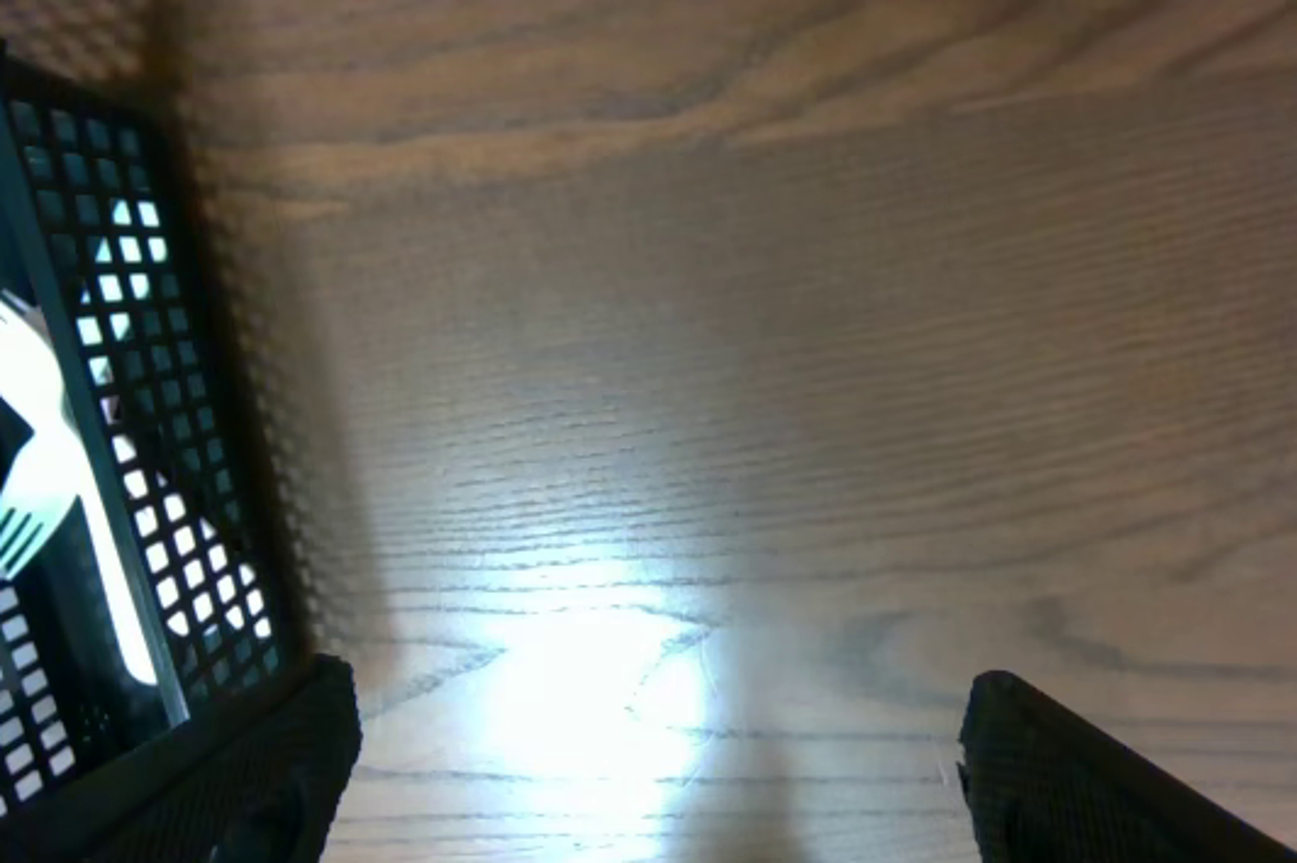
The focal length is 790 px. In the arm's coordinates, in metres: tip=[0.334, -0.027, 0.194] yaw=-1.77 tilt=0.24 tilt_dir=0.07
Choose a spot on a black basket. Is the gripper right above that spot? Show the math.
Black basket: pixel (30, 179)
Spot straight below the gripper: (691, 419)
Error right in the image: about -0.181 m
Error up in the image: about 0.078 m
Image right, in the arm's axes = (cos(yaw), sin(yaw)) = (cos(-1.77), sin(-1.77)) = (-0.198, -0.980)
Image up, in the arm's axes = (-sin(yaw), cos(yaw)) = (0.980, -0.198)
Move = error right * image right + error up * image up = -0.181 * (-0.198, -0.980) + 0.078 * (0.980, -0.198) = (0.112, 0.162) m
Target = tip + move = (0.334, -0.027) + (0.112, 0.162) = (0.446, 0.135) m
Length of the move = sqrt(0.112^2 + 0.162^2) = 0.197 m
Lined up (within 0.02 m)? 0.197 >= 0.02, so no
